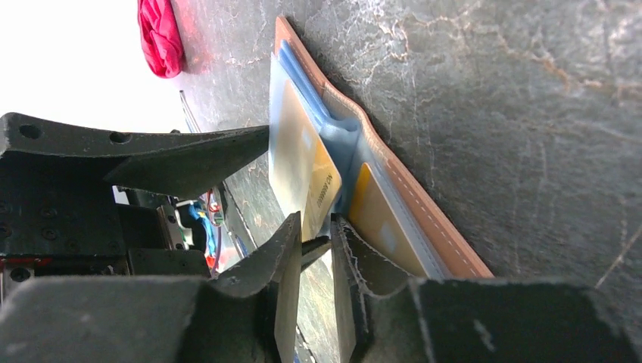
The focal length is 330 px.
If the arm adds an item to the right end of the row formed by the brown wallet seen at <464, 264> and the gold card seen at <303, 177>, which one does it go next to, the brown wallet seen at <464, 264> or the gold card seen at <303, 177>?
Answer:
the brown wallet
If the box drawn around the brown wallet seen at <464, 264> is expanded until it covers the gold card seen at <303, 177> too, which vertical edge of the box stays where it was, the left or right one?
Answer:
right
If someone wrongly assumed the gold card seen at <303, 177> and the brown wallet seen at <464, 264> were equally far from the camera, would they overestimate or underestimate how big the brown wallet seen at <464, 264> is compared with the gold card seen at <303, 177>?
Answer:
overestimate
